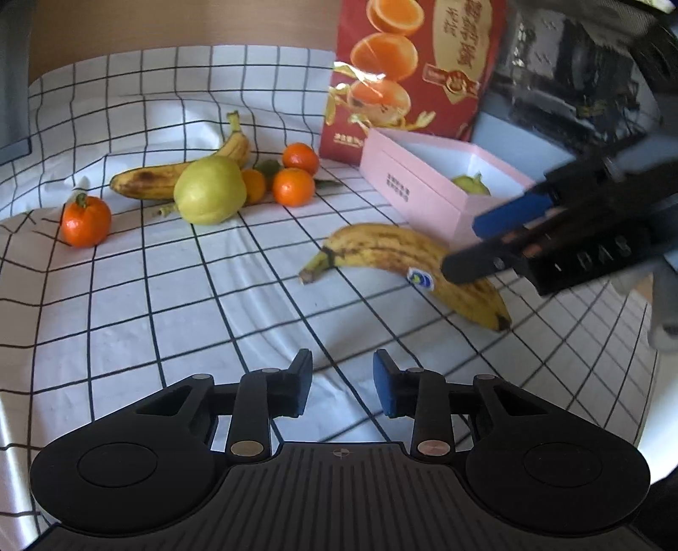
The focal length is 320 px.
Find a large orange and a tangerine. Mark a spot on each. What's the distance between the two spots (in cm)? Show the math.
Large orange: at (387, 54), depth: about 33.6 cm
Tangerine: at (293, 184), depth: about 30.0 cm
Gap across the image: about 22.9 cm
Depth gap = 33.6 - 30.0 = 3.6 cm
Total distance = sqrt(gap across the image^2 + depth gap^2) = sqrt(22.9^2 + 3.6^2) = 23.2 cm
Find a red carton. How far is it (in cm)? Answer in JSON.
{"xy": [413, 65], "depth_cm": 34.9}
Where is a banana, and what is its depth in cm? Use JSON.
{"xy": [403, 251], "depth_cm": 23.6}
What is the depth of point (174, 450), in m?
0.054
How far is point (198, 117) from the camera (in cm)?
30.7
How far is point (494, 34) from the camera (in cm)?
35.0
